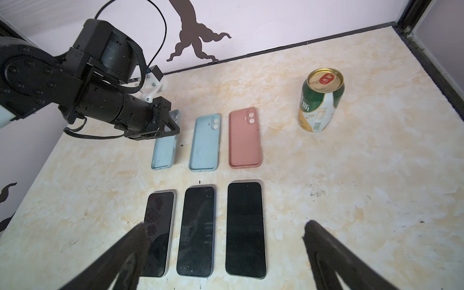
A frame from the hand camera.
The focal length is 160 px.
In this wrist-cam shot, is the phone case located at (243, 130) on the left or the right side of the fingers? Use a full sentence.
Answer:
To line up with the phone case located at (243, 130), the gripper must shift right.
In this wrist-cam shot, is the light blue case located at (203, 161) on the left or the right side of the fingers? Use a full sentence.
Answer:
To line up with the light blue case located at (203, 161), the gripper must shift left.
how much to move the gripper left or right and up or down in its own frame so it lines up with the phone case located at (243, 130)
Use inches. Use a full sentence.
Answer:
To center the phone case located at (243, 130) on the tool axis, the gripper moves 1.6 inches to the right and 2.9 inches down.
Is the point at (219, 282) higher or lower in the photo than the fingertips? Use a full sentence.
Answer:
In the photo, the point at (219, 282) appears lower than the fingertips.
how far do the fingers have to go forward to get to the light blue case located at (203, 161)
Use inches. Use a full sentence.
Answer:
To be level with the light blue case located at (203, 161), the gripper must still advance 10.6 inches.
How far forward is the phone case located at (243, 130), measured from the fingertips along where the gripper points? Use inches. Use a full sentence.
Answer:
To be level with the phone case located at (243, 130), the gripper must still advance 12.2 inches.
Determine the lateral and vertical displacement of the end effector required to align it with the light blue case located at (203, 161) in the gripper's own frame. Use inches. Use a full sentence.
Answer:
In the end effector's frame, pointing the fingers straight at the light blue case located at (203, 161) calls for a shift of 2.3 inches to the left and 5.3 inches down.
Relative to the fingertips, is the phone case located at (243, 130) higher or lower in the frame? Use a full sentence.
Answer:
In the frame, the phone case located at (243, 130) appears higher than the fingertips.
